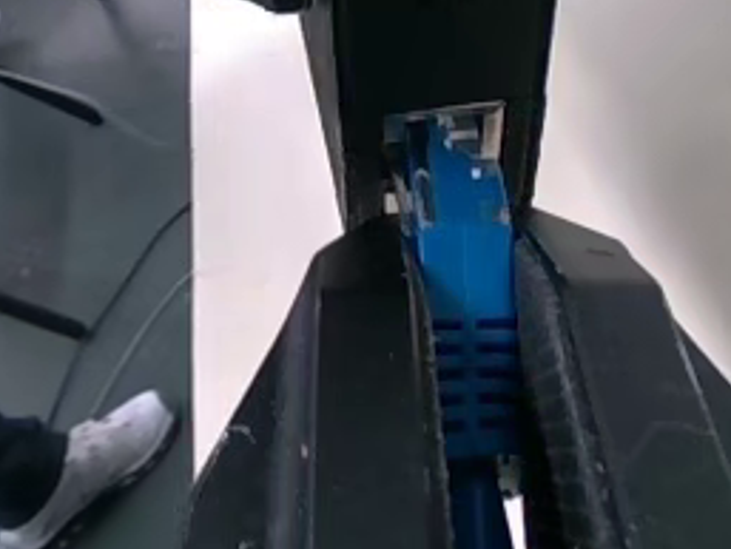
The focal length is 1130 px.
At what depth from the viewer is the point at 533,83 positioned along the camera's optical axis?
9.5cm

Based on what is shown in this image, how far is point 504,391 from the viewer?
0.08 metres

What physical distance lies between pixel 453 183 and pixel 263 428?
28 mm

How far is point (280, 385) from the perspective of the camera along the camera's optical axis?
0.236 ft

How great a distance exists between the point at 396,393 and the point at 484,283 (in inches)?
0.72

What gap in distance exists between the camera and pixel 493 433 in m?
0.08

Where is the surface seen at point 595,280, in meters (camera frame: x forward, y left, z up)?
(0.079, -0.016, 0.000)

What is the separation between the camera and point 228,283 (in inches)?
12.18

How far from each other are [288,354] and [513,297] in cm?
1.9

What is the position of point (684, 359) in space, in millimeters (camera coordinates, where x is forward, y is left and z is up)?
(73, -20, -5)

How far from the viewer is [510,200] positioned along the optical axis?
96 mm

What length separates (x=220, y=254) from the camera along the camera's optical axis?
1.050 ft

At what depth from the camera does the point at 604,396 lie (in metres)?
0.07

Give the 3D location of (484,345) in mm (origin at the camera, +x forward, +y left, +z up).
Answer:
(83, -9, -5)

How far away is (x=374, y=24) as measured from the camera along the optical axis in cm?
8.8

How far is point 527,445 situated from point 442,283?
0.044ft
